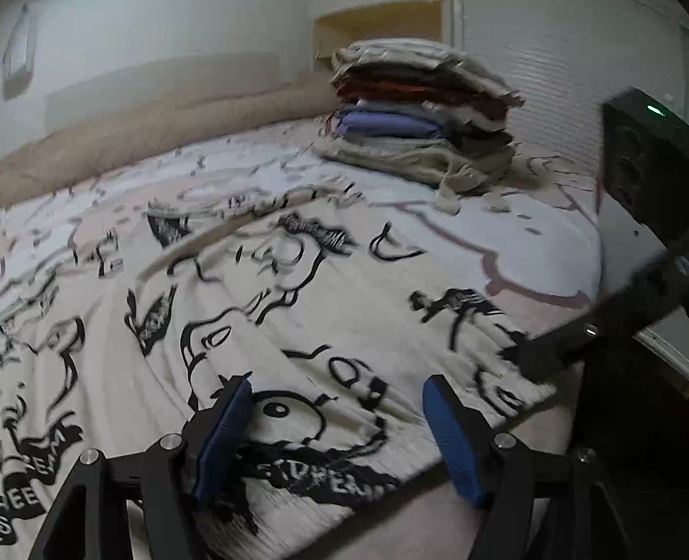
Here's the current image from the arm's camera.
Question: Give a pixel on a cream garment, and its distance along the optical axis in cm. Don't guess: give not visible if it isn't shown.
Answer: column 220, row 310, 17.4 cm

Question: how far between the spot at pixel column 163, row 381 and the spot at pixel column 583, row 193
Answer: About 64.6 cm

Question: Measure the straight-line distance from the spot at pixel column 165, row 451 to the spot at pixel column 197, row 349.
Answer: About 9.0 cm

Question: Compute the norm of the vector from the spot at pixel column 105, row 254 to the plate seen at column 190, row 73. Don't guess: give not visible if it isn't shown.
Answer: not visible

